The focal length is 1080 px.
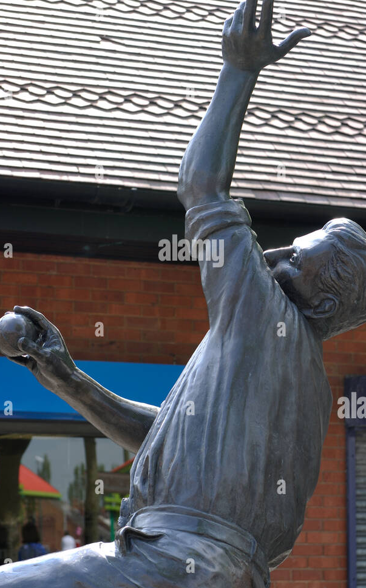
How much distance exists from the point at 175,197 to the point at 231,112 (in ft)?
13.1

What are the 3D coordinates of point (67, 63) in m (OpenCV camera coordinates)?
(-0.86, -1.72, 8.05)

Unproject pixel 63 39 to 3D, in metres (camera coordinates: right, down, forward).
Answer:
(-0.92, -1.96, 8.28)

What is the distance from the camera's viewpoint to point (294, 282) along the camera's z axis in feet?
9.56

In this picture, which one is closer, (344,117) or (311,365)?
(311,365)

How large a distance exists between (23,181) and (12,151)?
40 centimetres

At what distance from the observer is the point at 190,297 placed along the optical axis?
317 inches

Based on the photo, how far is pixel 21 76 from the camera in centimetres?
775

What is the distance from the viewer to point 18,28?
8249mm

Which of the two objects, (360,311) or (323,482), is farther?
(323,482)

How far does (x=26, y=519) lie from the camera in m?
7.62

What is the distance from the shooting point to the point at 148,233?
23.5ft

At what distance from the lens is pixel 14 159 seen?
679cm

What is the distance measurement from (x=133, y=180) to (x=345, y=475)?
2.94 meters

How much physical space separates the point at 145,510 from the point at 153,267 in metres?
5.31

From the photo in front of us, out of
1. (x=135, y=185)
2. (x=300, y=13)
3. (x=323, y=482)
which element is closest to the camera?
(x=135, y=185)

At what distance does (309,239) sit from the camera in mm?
2945

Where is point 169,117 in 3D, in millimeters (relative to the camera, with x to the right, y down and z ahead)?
(-97, -1280, 7785)

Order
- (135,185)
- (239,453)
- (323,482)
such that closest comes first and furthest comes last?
(239,453) < (135,185) < (323,482)

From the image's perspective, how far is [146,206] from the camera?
6.89 metres

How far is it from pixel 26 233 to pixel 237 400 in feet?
14.5

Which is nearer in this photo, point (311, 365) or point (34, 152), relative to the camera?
point (311, 365)

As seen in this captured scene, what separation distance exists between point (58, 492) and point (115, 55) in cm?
333
